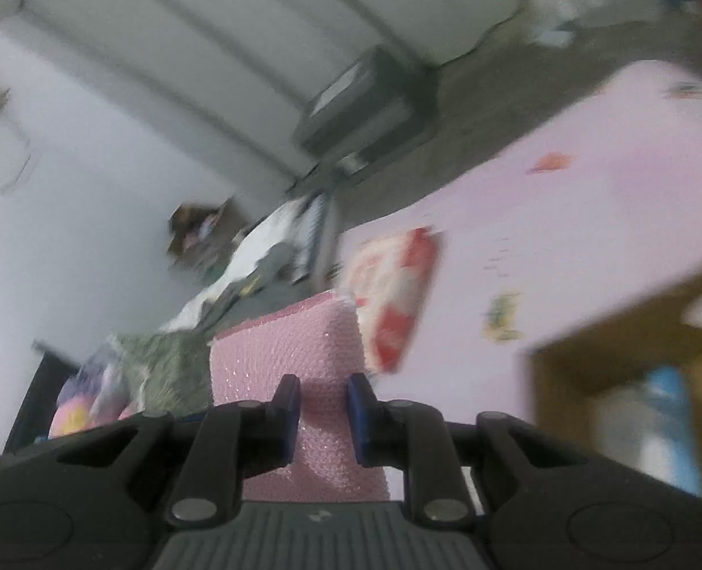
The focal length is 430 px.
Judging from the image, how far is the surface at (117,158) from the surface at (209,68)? 94.0cm
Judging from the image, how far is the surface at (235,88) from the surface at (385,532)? 276.0cm
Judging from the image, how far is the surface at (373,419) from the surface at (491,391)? 32.8cm
